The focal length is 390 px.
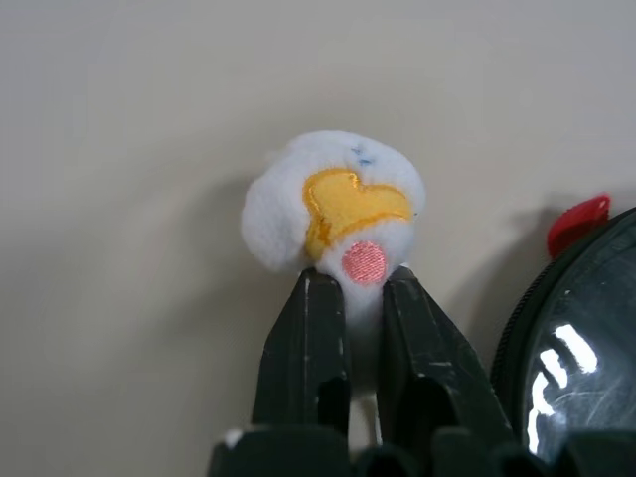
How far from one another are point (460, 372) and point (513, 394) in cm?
5.2

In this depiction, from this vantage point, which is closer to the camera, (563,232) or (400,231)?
(400,231)

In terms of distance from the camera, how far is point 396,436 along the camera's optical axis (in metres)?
0.07

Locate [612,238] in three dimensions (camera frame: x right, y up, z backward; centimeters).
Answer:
(8.9, 0.1, -11.7)

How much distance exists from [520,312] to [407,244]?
0.05 meters

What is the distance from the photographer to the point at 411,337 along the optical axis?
6.7 centimetres

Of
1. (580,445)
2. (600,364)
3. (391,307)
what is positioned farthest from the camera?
(600,364)

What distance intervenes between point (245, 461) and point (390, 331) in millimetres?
33

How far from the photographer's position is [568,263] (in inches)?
4.51

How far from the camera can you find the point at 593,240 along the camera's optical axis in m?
0.12

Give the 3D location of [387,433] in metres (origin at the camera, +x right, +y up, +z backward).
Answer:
(0.012, -0.034, -0.068)

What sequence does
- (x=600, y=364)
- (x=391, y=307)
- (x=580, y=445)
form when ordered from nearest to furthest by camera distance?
(x=580, y=445), (x=391, y=307), (x=600, y=364)

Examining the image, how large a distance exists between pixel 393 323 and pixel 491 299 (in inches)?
2.55

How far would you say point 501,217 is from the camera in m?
0.13

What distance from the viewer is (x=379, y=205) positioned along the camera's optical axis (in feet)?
0.27

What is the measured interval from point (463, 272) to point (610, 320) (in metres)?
0.04

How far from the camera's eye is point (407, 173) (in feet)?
0.31

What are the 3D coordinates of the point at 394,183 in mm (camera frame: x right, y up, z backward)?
(17, 13, -90)

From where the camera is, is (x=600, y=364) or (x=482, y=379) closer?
(x=482, y=379)

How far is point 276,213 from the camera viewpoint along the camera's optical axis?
85 mm

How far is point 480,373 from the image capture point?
0.07 metres

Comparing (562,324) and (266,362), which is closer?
(266,362)
